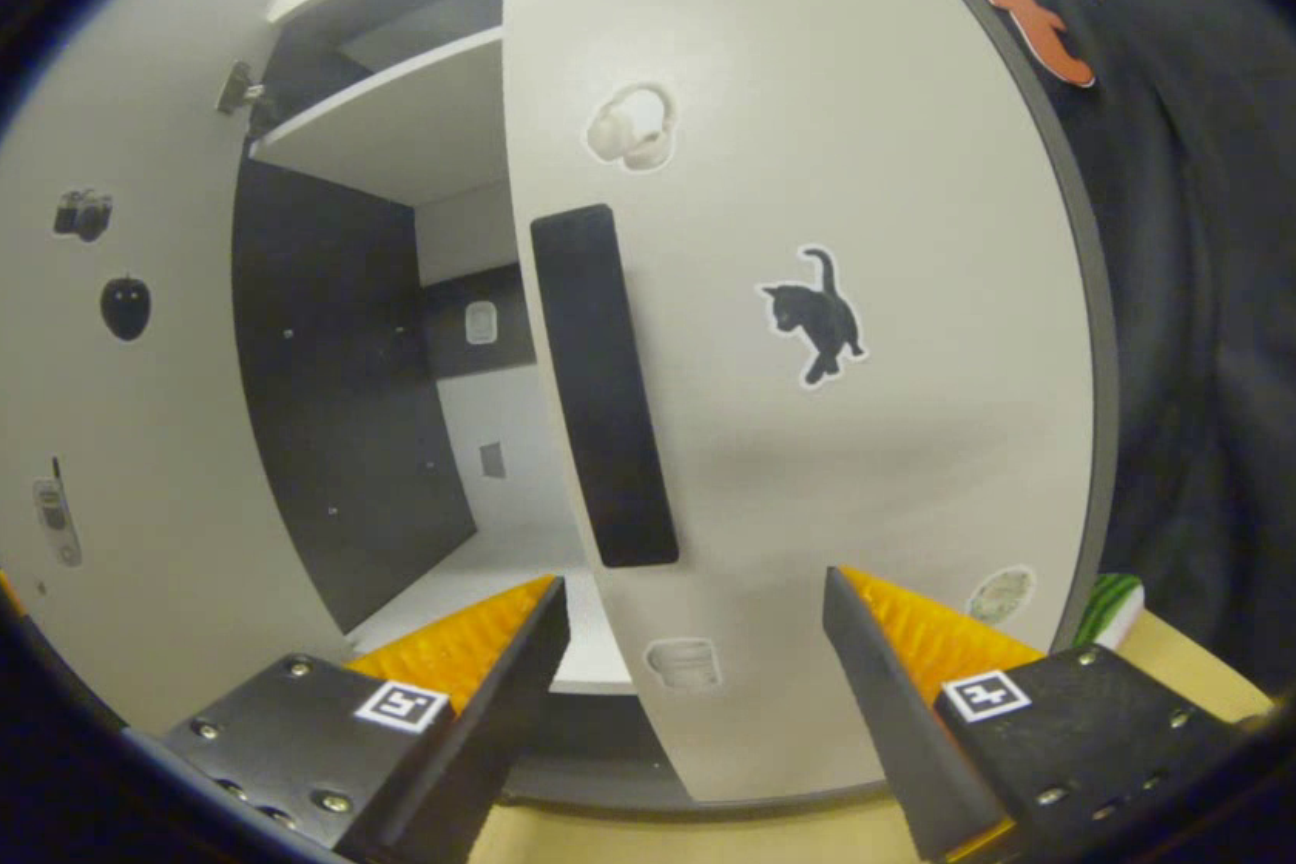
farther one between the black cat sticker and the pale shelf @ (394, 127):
The pale shelf.
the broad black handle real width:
31 millimetres.
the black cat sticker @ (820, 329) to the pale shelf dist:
363 millimetres.
